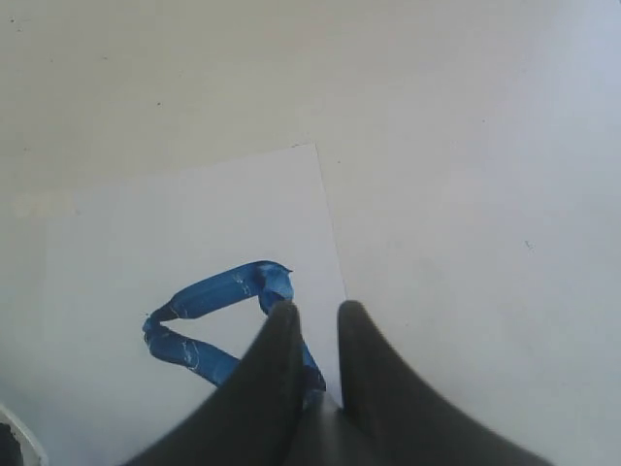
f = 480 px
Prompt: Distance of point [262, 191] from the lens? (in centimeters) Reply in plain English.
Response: Maybe 35 centimetres.

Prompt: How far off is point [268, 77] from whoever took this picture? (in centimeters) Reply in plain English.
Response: The camera is 39 centimetres from point [268, 77].

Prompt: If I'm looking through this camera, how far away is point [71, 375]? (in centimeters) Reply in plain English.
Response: The camera is 32 centimetres from point [71, 375].

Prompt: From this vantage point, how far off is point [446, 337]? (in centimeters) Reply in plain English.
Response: 30 centimetres from the camera.

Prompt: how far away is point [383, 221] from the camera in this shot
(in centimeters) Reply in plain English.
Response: 34 centimetres or so.

